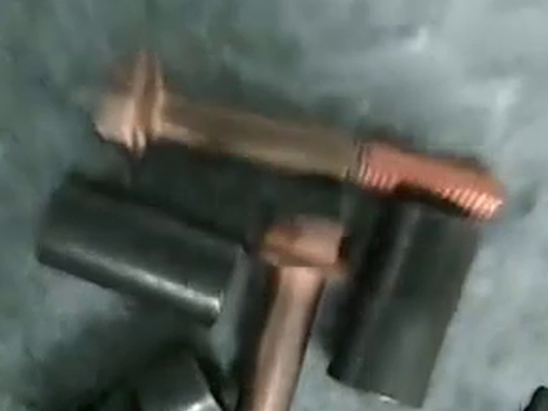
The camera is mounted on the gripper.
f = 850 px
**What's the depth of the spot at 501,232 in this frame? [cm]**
Estimated at 16.4cm.

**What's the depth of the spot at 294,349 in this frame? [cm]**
Estimated at 15.0cm.

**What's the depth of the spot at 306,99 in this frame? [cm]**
Estimated at 16.3cm.

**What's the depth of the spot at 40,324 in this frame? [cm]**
Estimated at 15.5cm.

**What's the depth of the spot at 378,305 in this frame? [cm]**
Estimated at 15.0cm.

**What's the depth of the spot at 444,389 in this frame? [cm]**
Estimated at 16.0cm.

